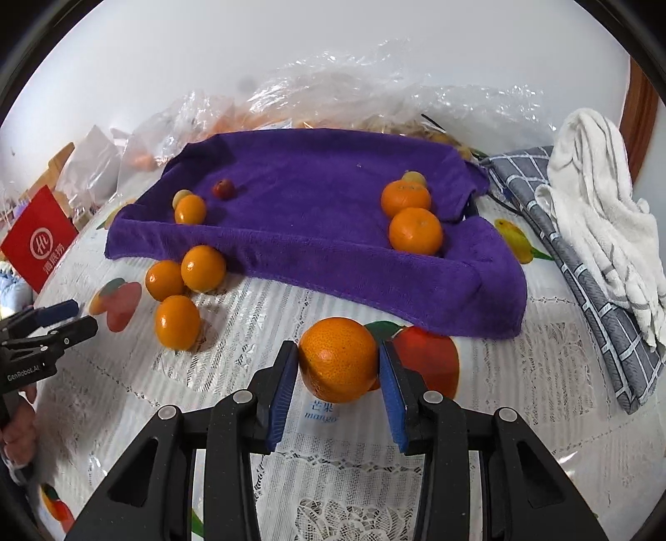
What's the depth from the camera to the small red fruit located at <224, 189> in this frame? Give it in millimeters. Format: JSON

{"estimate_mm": 231}

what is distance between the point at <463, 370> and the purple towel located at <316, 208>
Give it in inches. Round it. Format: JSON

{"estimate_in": 7}

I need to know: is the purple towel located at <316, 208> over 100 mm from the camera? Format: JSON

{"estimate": true}

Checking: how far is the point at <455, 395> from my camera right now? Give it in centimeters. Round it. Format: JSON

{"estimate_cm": 13}

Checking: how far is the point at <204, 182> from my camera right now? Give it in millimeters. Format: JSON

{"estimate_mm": 275}

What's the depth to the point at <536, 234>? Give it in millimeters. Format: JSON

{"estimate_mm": 211}

